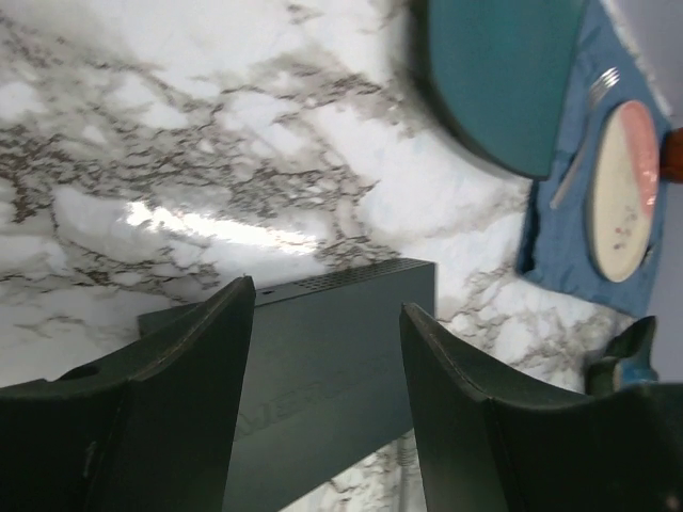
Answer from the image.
Question: Would you say the spot at [176, 325] lies more than 2 inches from where the camera is?
Answer: yep

Question: Give me the direct distance from the spot at [529, 434] to the spot at [282, 356]. Tell me briefly.
Answer: Best guess: 5.6 inches.

Question: How far into the scene is the spot at [207, 386], counting from the camera? Tell me briefly.
Answer: It's 3.9 inches away.

Question: the spot at [140, 30] further from lens than the spot at [534, 357]
Answer: nope

Question: Along the viewing direction, how far away is the spot at [529, 434]? Tell me briefly.
Answer: 1.9 inches or so.

